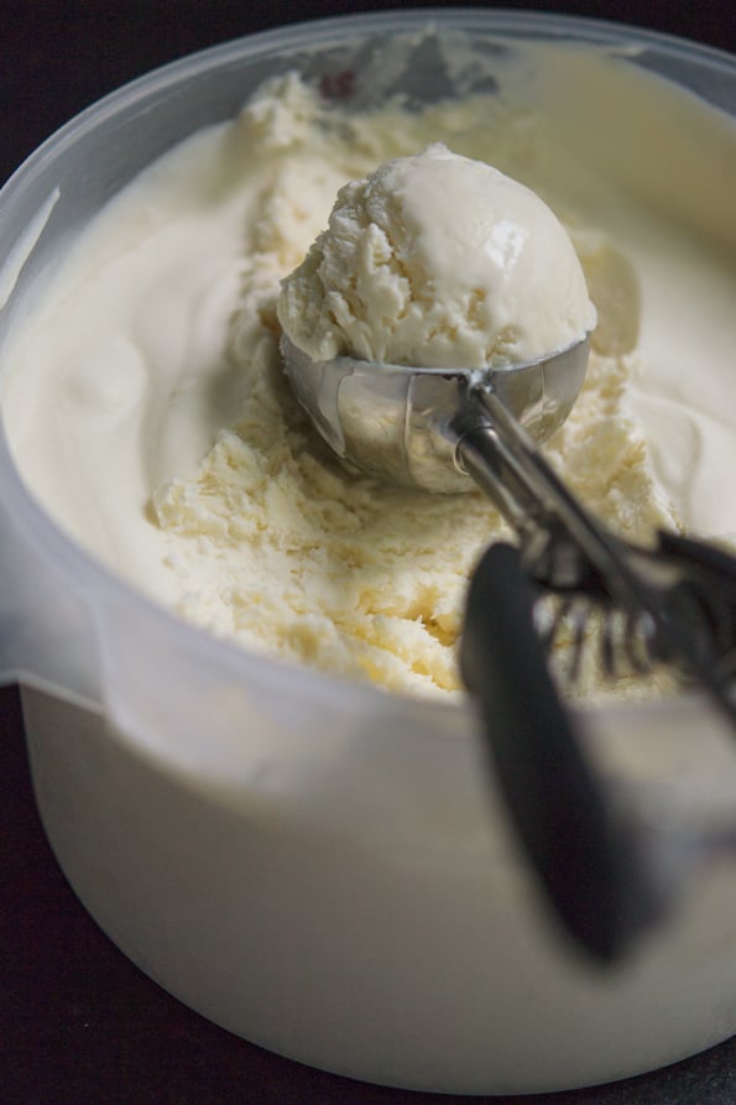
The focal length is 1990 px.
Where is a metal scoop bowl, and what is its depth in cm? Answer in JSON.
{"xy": [428, 408], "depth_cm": 35.5}
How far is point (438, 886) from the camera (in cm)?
29.8
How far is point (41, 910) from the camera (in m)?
0.359
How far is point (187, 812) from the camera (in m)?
0.309
